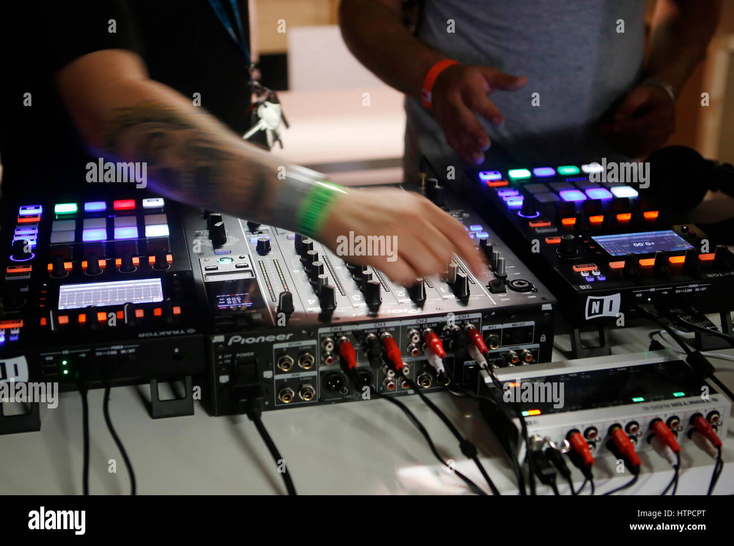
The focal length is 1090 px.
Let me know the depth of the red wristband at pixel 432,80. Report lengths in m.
1.301 meters
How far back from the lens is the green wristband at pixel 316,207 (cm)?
94.0 centimeters
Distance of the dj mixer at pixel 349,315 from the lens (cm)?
101.5 centimeters
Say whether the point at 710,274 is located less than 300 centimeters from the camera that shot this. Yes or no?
yes
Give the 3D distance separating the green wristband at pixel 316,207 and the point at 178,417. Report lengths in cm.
24.9 centimeters
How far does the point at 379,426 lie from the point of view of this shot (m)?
1.014 meters
